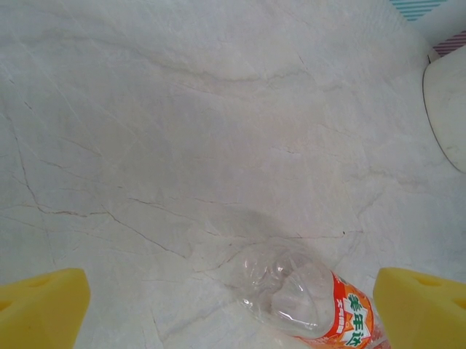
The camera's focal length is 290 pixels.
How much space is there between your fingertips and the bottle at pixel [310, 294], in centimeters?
10.9
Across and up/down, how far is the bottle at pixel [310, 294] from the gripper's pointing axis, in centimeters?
right: 5.1, down: 7.5
